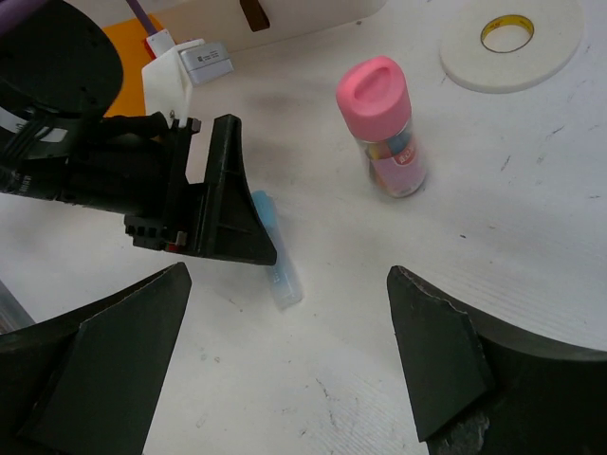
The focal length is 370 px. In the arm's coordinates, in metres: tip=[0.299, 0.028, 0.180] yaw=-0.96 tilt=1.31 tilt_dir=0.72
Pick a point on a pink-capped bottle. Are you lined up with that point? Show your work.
Pink-capped bottle: at (384, 128)
Going straight down, the gripper lands at: (372, 330)
Error right in the picture ≈ 0.036 m
Error up in the picture ≈ 0.104 m
Picture right, in the arm's axes = (cos(yaw), sin(yaw)) = (cos(-0.96), sin(-0.96)) = (0.574, -0.819)
Picture up, in the arm's axes = (-sin(yaw), cos(yaw)) = (0.819, 0.574)
Move = error right × picture right + error up × picture up = 0.036 × (0.574, -0.819) + 0.104 × (0.819, 0.574) = (0.106, 0.030) m
New position = tip + move = (0.299, 0.028) + (0.106, 0.030) = (0.405, 0.058) m
Length of the move = √(0.106² + 0.030²) = 0.110 m
Lined up (within 0.02 m)? 0.110 ≥ 0.02, so no
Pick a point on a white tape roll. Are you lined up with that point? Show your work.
White tape roll: at (512, 38)
Going straight down, the gripper lands at: (372, 330)
Error right in the picture ≈ 0.141 m
Error up in the picture ≈ 0.242 m
Picture right, in the arm's axes = (cos(yaw), sin(yaw)) = (cos(-0.96), sin(-0.96)) = (0.574, -0.819)
Picture up, in the arm's axes = (-sin(yaw), cos(yaw)) = (0.819, 0.574)
Move = error right × picture right + error up × picture up = 0.141 × (0.574, -0.819) + 0.242 × (0.819, 0.574) = (0.279, 0.023) m
New position = tip + move = (0.299, 0.028) + (0.279, 0.023) = (0.578, 0.051) m
Length of the move = √(0.279² + 0.023²) = 0.280 m
Lined up (within 0.02 m)? 0.280 ≥ 0.02, so no
